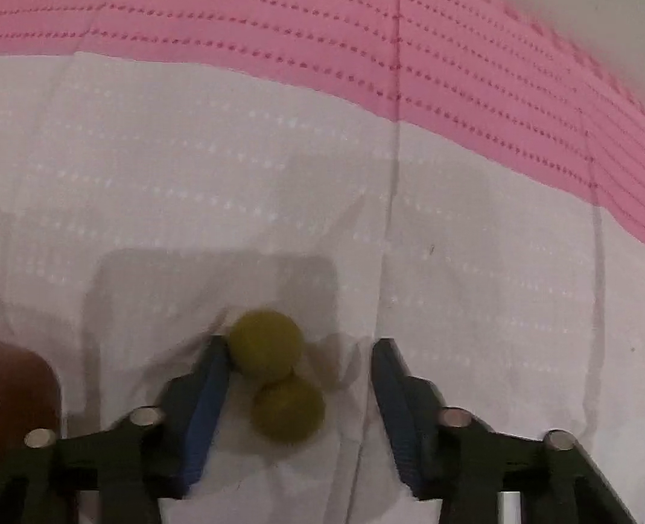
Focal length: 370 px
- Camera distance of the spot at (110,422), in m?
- Roughly 0.110 meters
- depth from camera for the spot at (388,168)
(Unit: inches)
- Roughly 6.0 inches
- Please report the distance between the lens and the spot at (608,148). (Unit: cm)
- Roughly 20.3 centimeters
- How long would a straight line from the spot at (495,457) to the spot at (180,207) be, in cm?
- Roughly 12.6 centimeters
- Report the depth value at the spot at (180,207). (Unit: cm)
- Roughly 12.9 centimeters
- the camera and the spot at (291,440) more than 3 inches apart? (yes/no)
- Yes
